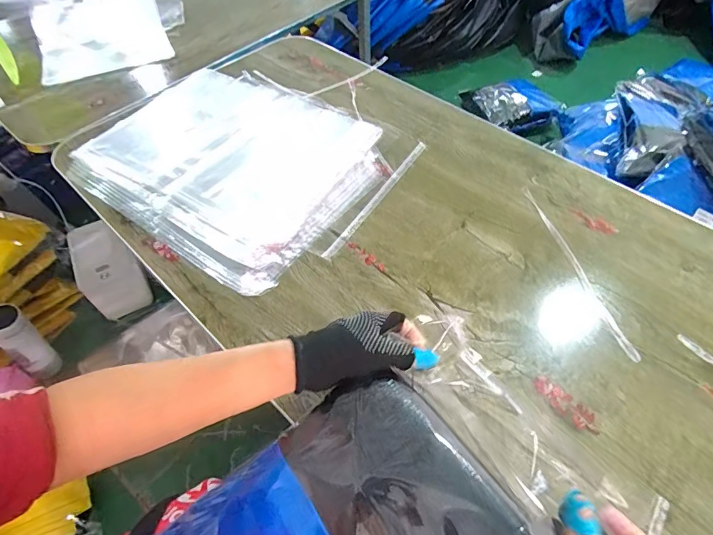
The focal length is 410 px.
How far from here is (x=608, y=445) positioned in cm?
42.0

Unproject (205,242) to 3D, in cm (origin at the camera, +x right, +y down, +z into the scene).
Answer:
(-21.6, -3.5, 58.6)

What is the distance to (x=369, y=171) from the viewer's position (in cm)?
67.6

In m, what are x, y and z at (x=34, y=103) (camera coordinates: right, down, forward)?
(-0.606, -0.309, 0.770)

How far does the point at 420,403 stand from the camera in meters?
0.377

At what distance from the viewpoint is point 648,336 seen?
1.626 ft

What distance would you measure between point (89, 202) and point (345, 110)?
0.455m

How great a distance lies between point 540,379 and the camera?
0.465 meters

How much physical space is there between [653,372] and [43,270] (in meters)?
1.124

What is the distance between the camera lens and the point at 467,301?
52.7cm

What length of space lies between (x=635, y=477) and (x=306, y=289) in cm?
40.4

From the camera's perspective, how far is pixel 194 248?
57.6 cm

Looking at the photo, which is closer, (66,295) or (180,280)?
(180,280)

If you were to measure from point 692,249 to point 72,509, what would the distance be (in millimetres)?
1082

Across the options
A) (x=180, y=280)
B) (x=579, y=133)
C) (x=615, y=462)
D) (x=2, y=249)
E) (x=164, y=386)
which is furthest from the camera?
(x=579, y=133)

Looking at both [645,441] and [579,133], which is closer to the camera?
[645,441]

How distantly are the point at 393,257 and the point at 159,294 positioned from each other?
711 millimetres

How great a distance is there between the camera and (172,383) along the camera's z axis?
1.099ft

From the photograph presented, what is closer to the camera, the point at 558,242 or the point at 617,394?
the point at 617,394

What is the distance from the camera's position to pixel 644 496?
39.5cm

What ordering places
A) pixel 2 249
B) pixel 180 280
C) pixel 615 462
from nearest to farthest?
pixel 615 462 < pixel 180 280 < pixel 2 249

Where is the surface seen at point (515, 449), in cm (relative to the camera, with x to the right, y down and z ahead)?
(16.1, 18.5, 42.0)

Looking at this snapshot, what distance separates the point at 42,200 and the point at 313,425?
1.067 m
